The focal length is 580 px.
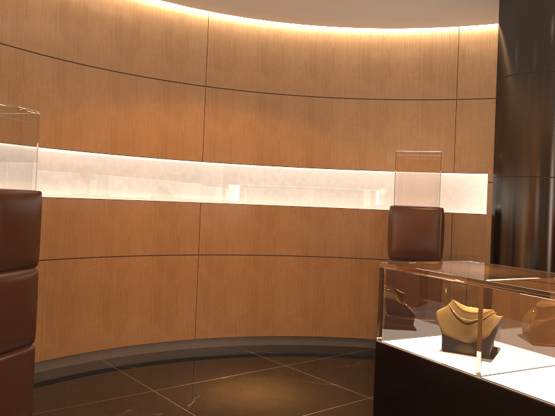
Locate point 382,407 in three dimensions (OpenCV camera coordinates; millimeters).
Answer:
(488, 925, 2720)

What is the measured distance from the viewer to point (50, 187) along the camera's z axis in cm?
470

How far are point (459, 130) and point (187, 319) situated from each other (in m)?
3.30

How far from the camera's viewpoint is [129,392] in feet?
14.4

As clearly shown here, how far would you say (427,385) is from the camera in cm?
248

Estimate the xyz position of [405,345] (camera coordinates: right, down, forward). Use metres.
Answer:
(0.57, 0.61, 2.61)

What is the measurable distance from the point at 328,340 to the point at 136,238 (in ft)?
7.52

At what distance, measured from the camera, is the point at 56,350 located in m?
4.81

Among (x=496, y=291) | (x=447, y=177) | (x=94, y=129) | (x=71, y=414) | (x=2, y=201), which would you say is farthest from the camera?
(x=447, y=177)

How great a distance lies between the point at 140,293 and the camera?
5.36 m

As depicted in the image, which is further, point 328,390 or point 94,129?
point 94,129

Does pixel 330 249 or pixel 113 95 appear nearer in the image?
pixel 113 95

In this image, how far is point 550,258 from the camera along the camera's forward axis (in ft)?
15.2

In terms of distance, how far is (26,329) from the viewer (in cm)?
353

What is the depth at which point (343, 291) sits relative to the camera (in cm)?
605

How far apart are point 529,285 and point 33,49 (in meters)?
4.01

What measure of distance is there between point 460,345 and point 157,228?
143 inches

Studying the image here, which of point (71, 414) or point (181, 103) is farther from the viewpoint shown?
point (181, 103)

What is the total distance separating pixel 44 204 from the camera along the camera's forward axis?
4.65 m

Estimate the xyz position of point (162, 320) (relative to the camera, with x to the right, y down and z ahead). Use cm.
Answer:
(-109, 108, 551)

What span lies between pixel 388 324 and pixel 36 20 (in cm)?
365

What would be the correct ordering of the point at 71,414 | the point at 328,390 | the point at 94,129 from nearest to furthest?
1. the point at 71,414
2. the point at 328,390
3. the point at 94,129

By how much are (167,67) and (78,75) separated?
35.4 inches
